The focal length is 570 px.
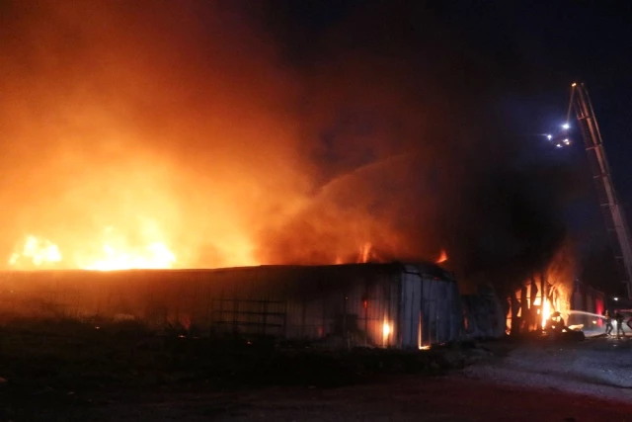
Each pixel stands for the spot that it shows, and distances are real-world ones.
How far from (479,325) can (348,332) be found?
10619 millimetres

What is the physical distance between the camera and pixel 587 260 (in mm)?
60406

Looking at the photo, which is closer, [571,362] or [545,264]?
[571,362]

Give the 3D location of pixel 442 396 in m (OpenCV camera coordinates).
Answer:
(2.65, 3.88, 11.92)

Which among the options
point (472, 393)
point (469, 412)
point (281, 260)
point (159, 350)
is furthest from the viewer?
point (281, 260)

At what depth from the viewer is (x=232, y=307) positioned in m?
23.2

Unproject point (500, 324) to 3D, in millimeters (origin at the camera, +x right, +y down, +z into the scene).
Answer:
(9823, 6057, 30406)

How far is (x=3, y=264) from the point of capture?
4281 cm

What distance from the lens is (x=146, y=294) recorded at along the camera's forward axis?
26469 mm

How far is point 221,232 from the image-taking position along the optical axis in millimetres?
38469

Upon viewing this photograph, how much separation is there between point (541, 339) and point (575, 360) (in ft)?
31.3

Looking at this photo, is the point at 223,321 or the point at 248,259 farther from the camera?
the point at 248,259

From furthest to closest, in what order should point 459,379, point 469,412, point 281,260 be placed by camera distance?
point 281,260 → point 459,379 → point 469,412

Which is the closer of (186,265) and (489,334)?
(489,334)

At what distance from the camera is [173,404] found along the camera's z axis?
10398mm

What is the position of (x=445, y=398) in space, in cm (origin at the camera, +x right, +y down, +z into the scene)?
(266, 384, 1168)

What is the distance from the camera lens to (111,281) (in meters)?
27.7

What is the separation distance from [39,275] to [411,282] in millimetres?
21662

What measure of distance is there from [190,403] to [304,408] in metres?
2.14

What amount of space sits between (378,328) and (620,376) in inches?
301

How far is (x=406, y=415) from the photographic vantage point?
9.84 m

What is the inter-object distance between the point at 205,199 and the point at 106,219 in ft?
24.4

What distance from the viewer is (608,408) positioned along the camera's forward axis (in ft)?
36.7
